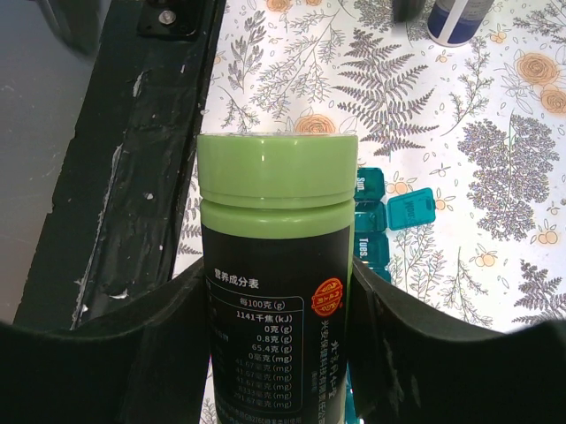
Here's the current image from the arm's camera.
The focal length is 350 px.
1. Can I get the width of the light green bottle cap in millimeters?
18
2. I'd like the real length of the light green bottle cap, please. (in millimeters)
45
